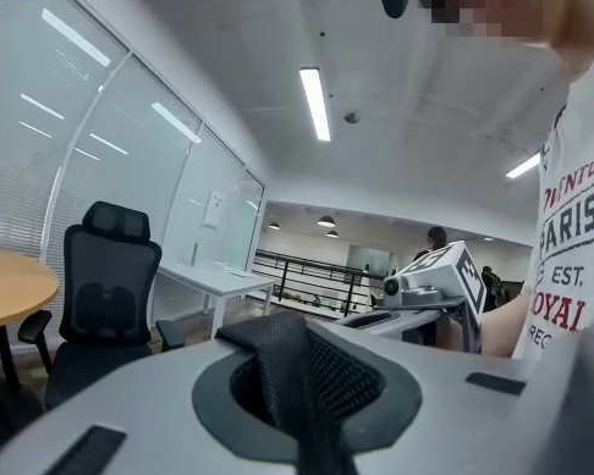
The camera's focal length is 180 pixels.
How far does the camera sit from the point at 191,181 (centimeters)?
approx. 186cm
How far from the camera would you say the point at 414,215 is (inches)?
approx. 117in
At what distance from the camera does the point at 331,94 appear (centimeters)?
approx. 241cm
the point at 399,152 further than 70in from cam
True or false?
true
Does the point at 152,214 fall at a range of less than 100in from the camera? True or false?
true
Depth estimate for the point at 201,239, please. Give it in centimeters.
approx. 219cm
